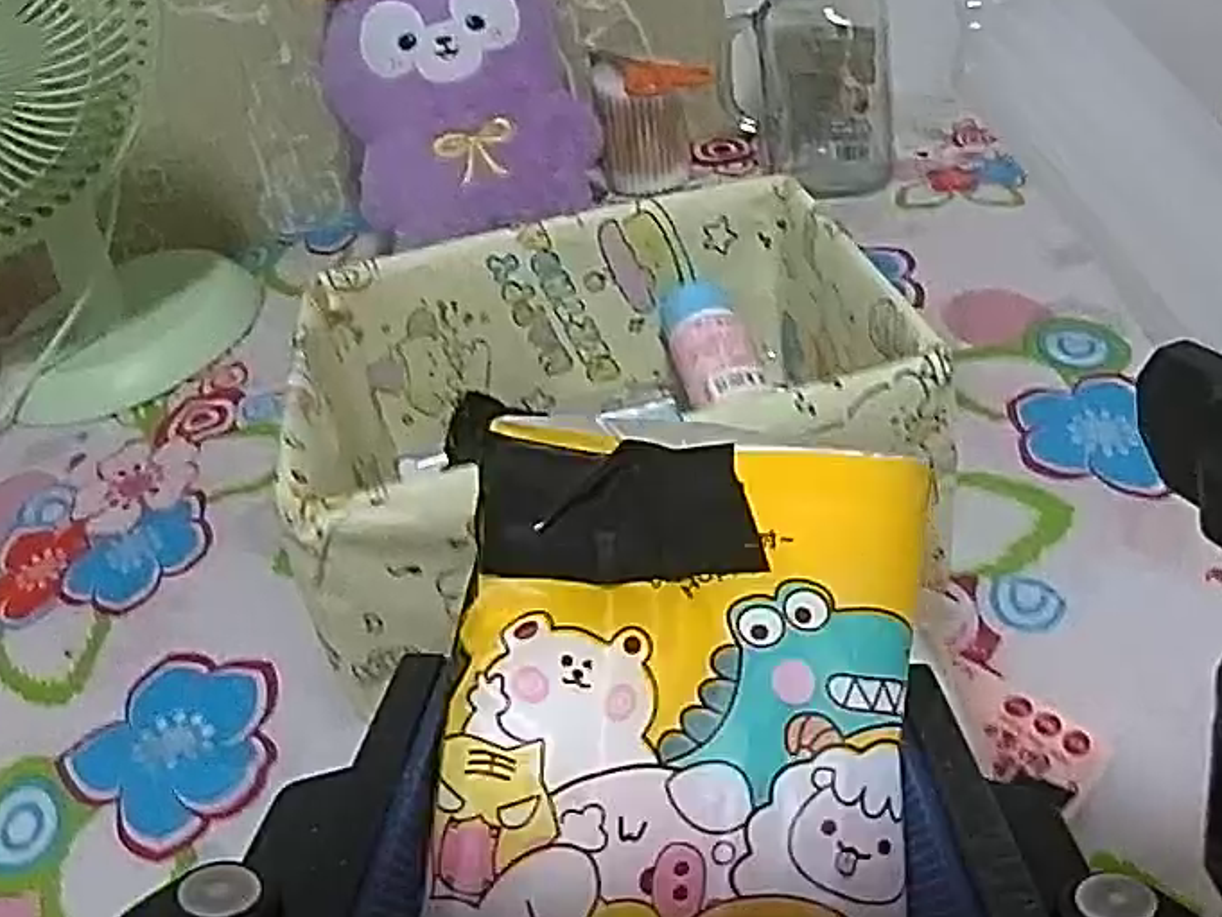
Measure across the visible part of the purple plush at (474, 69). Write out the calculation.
True span ≈ 13.3 cm
Edges: (337, 115), (558, 42)
Span in pixels = √((558 − 337)² + (115 − 42)²) = 233 px
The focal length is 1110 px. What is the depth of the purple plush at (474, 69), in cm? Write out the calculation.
Distance = focal length × true span ÷ span in pixels = 1110 × 13.3 ÷ 233 = 63.4 cm
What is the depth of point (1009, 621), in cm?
35.0
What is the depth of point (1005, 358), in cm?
47.9
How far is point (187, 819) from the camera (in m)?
0.32
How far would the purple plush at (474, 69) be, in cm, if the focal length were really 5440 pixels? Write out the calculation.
Distance = focal length × true span ÷ span in pixels = 5440 × 13.3 ÷ 233 = 310.5 cm
